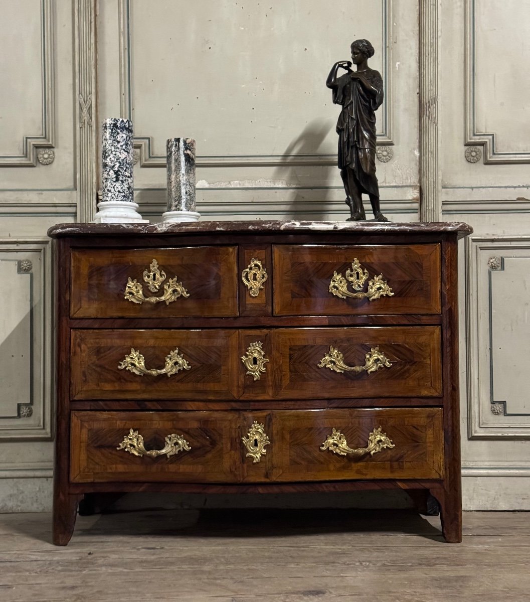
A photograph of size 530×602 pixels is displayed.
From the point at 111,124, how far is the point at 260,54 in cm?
64

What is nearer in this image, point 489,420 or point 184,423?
point 184,423

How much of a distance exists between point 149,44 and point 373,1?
2.63 feet

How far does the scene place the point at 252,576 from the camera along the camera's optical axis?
1409 millimetres

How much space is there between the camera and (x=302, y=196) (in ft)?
6.80

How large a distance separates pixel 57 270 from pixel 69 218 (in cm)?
55

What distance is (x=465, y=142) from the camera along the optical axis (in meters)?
2.06

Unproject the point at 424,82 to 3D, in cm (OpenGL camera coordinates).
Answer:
(56, 76, -205)

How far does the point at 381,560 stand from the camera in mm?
1497

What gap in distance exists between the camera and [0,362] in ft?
6.67

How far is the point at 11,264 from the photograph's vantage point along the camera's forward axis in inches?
80.5

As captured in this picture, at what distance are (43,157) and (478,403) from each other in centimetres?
174

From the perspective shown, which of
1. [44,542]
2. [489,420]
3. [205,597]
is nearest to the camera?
[205,597]

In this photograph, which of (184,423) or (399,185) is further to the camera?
(399,185)

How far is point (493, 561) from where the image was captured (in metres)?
1.50

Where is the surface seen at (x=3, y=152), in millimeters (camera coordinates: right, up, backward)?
(-918, 523, -2062)

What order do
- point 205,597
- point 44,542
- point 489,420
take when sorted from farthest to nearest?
point 489,420 → point 44,542 → point 205,597

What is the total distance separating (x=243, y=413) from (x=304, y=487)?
250 mm

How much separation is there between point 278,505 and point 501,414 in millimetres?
830

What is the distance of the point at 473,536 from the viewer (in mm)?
1687

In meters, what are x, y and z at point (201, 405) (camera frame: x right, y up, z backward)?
(-0.17, -0.27, -1.53)

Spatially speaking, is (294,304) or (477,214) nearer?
(294,304)

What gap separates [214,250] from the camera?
1534 mm
